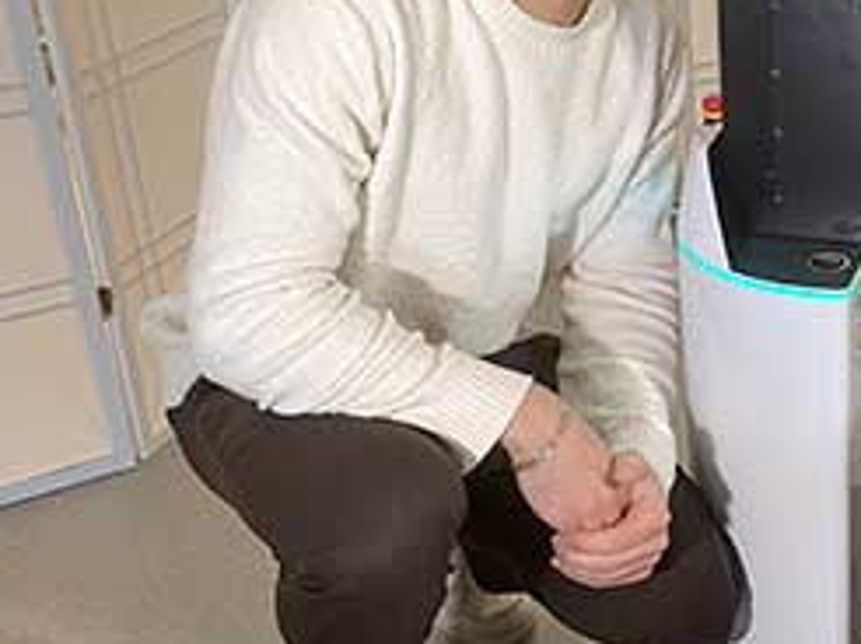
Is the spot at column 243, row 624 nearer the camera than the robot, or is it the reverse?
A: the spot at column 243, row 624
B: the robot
B
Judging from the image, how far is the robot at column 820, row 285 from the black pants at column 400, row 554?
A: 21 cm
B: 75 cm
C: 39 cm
C
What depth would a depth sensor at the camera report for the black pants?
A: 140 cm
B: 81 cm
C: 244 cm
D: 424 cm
A
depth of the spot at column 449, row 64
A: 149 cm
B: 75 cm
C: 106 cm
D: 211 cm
A
